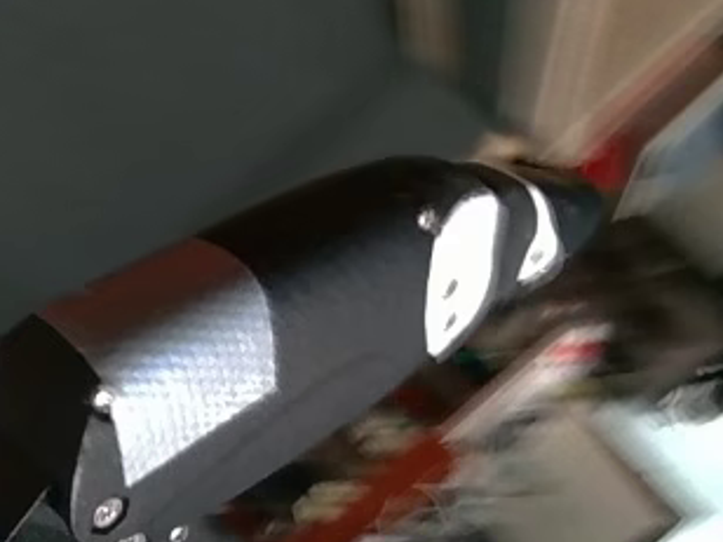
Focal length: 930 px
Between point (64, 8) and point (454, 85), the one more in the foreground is point (64, 8).
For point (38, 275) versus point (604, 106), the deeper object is point (604, 106).
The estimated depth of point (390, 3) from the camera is 47 cm.
